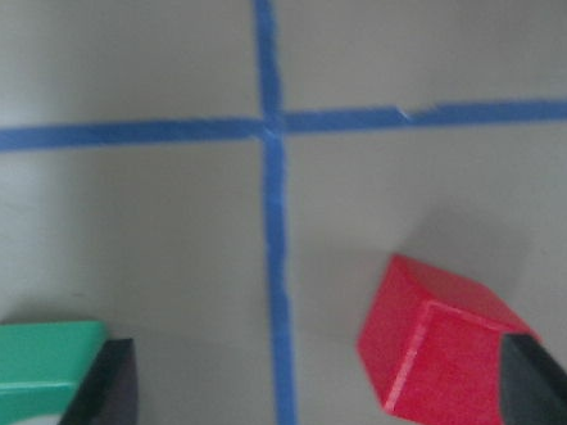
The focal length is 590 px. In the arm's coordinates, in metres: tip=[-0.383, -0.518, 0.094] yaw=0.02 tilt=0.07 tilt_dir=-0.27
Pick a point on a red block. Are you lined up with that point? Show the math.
Red block: at (435, 326)
Where the gripper would land: (280, 236)
Offset right in the image ≈ 0.053 m
Offset up in the image ≈ -0.022 m
Image right, in the arm's axes = (cos(yaw), sin(yaw)) = (cos(0.02), sin(0.02)) = (1.000, 0.020)
Image up, in the arm's axes = (-sin(yaw), cos(yaw)) = (-0.020, 1.000)
Move = offset right * image right + offset up * image up = 0.053 * (1.000, 0.020) + (-0.022) * (-0.020, 1.000) = (0.053, -0.021) m
New position = tip + move = (-0.383, -0.518) + (0.053, -0.021) = (-0.330, -0.539) m
Distance to move = sqrt(0.053^2 + (-0.021)^2) = 0.057 m
Lined up (within 0.02 m)? 0.057 >= 0.02, so no
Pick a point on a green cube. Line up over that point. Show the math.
Green cube: at (13, 390)
Where the gripper would land: (280, 236)
Offset right in the image ≈ -0.102 m
Offset up in the image ≈ -0.038 m
Image right, in the arm's axes = (cos(yaw), sin(yaw)) = (cos(0.02), sin(0.02)) = (1.000, 0.020)
Image up, in the arm's axes = (-sin(yaw), cos(yaw)) = (-0.020, 1.000)
Move = offset right * image right + offset up * image up = -0.102 * (1.000, 0.020) + (-0.038) * (-0.020, 1.000) = (-0.101, -0.040) m
New position = tip + move = (-0.383, -0.518) + (-0.101, -0.040) = (-0.484, -0.558) m
Distance to move = sqrt((-0.101)^2 + (-0.040)^2) = 0.109 m
Lined up before moving (within 0.02 m)? 0.109 >= 0.02, so no
